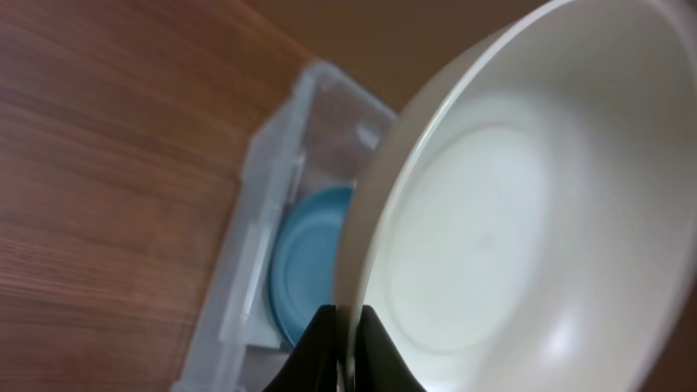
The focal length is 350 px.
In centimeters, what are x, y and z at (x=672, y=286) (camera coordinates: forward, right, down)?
(16.5, 15.2, 4.2)

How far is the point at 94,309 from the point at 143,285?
3.9cm

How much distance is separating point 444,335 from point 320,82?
9.58 inches

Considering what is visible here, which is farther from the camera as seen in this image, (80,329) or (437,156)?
(80,329)

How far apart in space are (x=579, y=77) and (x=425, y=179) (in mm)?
71

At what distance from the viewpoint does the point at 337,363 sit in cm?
8.2

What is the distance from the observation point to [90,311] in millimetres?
286

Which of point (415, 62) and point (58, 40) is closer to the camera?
point (58, 40)

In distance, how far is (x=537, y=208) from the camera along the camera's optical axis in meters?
0.157

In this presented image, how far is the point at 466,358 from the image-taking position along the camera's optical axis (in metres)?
0.165

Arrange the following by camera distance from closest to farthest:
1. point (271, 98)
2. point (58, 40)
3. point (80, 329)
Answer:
point (80, 329) → point (58, 40) → point (271, 98)

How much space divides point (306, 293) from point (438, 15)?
1.167 ft

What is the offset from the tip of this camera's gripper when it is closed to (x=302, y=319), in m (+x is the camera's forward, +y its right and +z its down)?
(0.285, -0.051, 0.098)

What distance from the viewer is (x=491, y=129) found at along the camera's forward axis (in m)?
0.135

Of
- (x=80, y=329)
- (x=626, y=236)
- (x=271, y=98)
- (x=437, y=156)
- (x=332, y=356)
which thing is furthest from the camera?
(x=271, y=98)

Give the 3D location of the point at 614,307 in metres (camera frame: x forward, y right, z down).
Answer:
(0.169, 0.128, 0.053)

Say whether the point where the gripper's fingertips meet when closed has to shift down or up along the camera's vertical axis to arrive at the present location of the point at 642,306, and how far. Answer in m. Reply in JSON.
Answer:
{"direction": "down", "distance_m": 0.019}

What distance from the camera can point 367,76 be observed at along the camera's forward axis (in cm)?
53.7

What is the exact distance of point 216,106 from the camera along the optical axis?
395 millimetres

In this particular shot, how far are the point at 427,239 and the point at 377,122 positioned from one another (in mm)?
239

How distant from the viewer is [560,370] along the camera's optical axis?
17.1 cm

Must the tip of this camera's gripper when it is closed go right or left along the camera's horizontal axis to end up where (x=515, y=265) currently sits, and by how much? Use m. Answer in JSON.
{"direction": "right", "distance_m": 0.077}

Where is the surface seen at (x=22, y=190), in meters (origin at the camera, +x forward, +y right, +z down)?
(0.274, -0.257, -0.006)

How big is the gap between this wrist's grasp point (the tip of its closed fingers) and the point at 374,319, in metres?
0.016

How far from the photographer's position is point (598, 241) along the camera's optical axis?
16.4 centimetres

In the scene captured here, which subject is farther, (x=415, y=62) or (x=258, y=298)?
(x=415, y=62)

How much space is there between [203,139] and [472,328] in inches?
12.85
